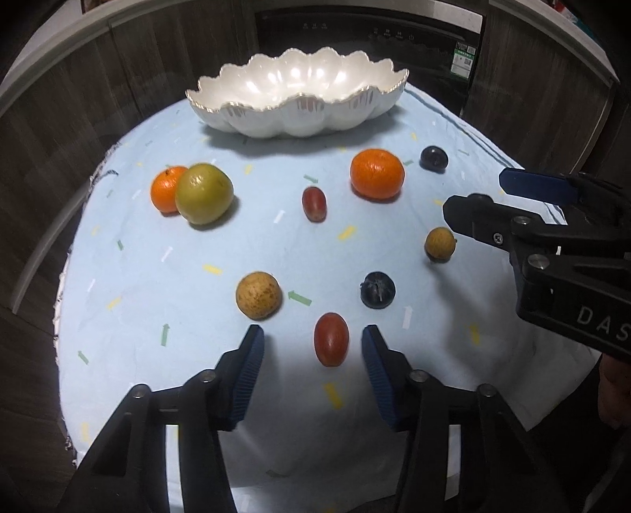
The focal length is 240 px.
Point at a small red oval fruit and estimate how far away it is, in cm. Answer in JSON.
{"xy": [331, 330], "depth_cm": 12.4}
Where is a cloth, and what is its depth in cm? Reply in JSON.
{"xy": [312, 444], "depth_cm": 10.6}
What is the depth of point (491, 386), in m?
0.062
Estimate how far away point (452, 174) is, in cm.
20.3
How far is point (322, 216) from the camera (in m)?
0.176
